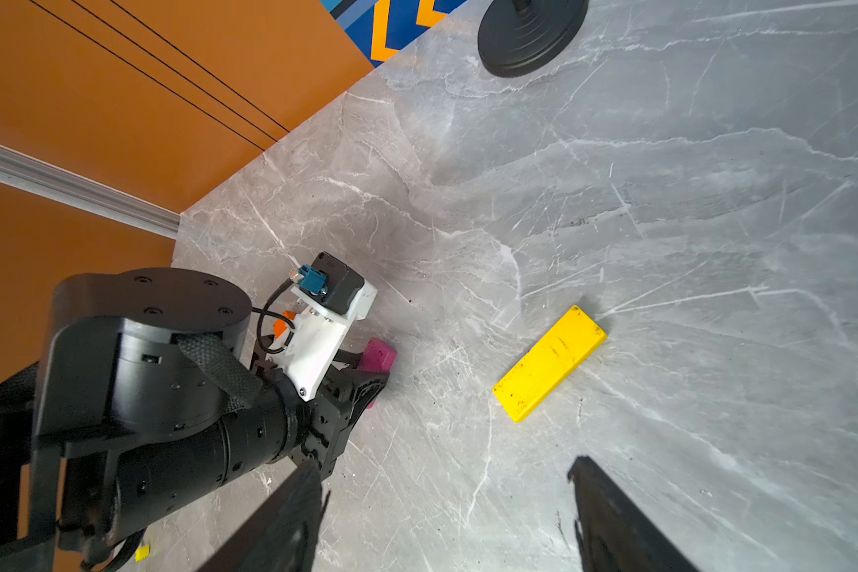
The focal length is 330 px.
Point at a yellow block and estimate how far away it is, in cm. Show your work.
Position in the image: (549, 364)
Opposite edges: (504, 408), (592, 320)
Size in the image = √((592 - 504)² + (408 - 320)²) = 124 px
Actual size ≈ 9.0 cm
Depth = focal length · actual size / size in the image = 330 · 9.0 / 124 = 24.0 cm
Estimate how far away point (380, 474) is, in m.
0.315
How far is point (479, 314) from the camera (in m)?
0.301
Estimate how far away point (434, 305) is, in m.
0.330
